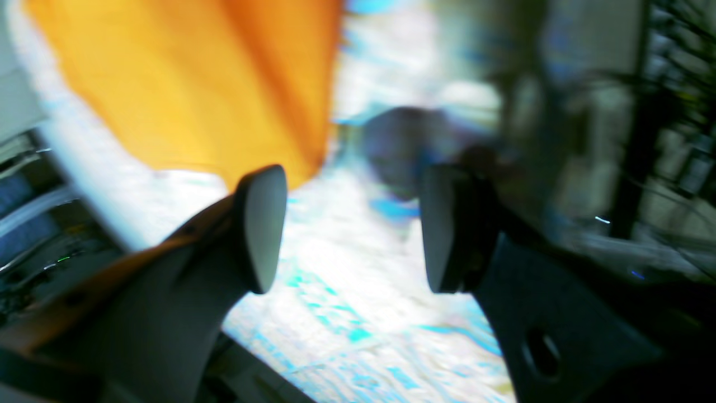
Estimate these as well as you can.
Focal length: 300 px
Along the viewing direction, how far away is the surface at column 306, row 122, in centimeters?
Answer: 14.5 centimeters.
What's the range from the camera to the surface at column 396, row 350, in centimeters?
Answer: 23.9 centimeters.
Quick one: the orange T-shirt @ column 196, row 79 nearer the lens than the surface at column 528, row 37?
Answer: No.
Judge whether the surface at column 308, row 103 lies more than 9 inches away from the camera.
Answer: No.
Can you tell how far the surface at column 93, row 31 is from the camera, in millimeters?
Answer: 238 millimeters.
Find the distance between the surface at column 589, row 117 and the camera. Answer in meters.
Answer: 0.080 meters.
